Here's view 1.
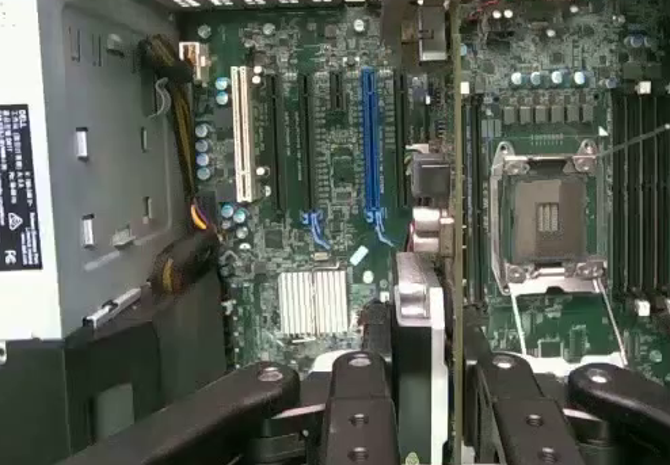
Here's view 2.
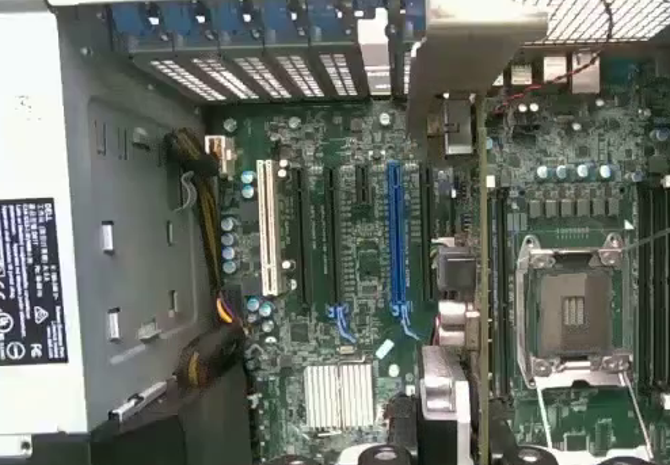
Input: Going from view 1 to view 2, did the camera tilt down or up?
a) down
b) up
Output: b) up
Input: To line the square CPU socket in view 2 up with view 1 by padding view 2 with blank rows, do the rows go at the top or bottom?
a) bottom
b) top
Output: a) bottom
